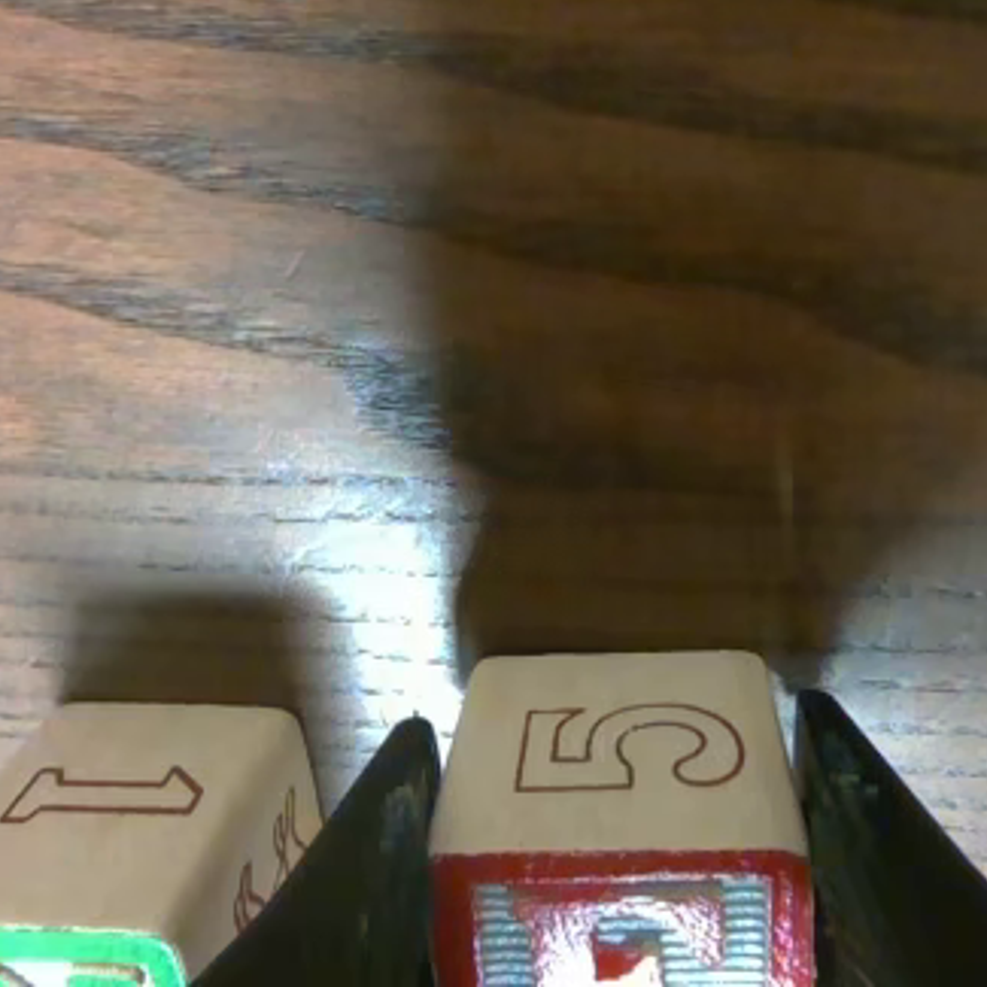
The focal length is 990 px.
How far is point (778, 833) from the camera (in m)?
0.077
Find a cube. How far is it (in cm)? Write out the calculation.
Position in the image: (614, 833)
Endpoints: (435, 819), (800, 819)
Size in pixels = 800 − 435 = 365 px
True size ≈ 3.0 cm
Distance from the camera = focal length × true size / size in pixels = 990 × 3.0 / 365 = 8.1 cm
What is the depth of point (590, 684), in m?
0.097
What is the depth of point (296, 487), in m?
0.099
